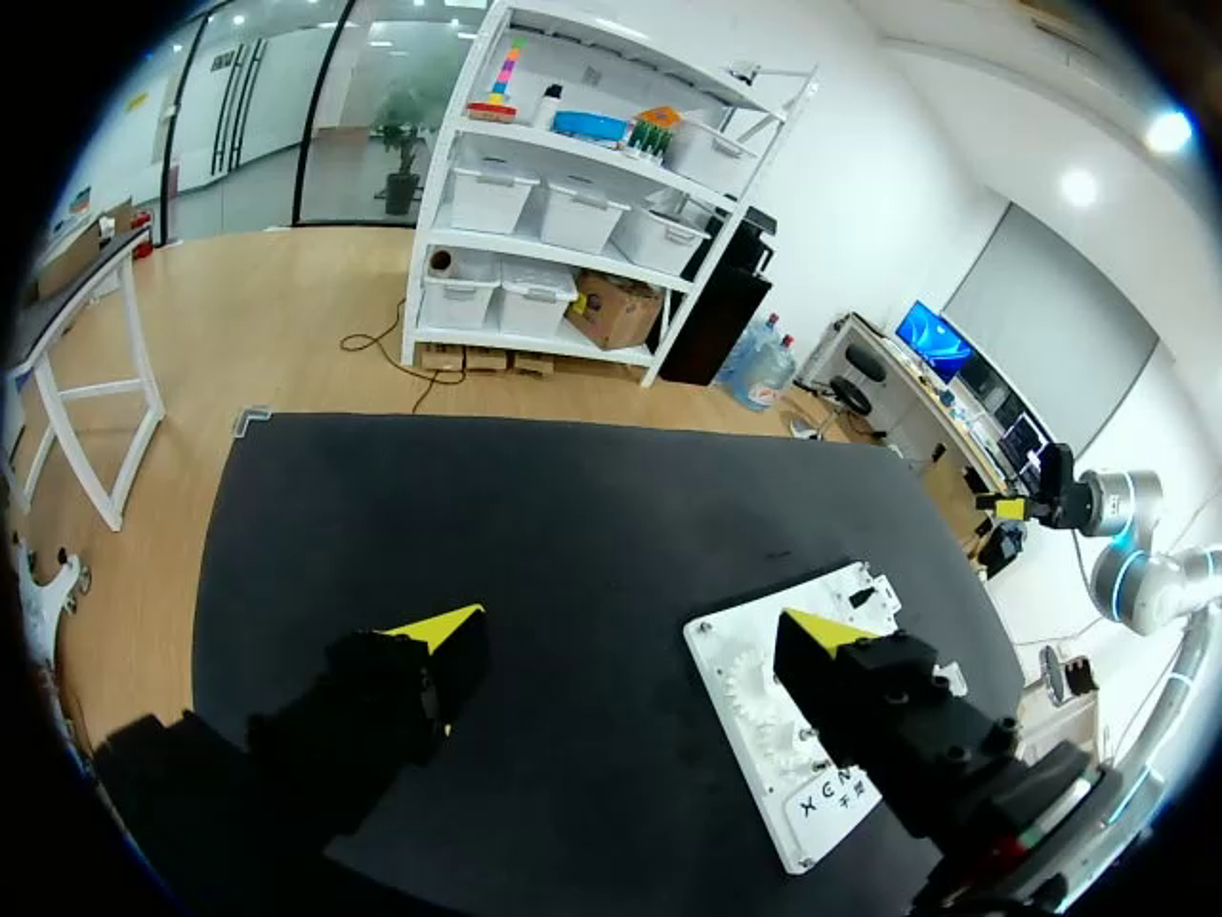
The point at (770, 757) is 0.016m above the table.
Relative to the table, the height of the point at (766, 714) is 0.022m.
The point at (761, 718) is 0.020m above the table.
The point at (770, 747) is 0.019m above the table.
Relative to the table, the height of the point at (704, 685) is 0.000m.
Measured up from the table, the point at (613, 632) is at 0.000m.
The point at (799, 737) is 0.040m above the table.
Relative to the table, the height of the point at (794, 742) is 0.037m.
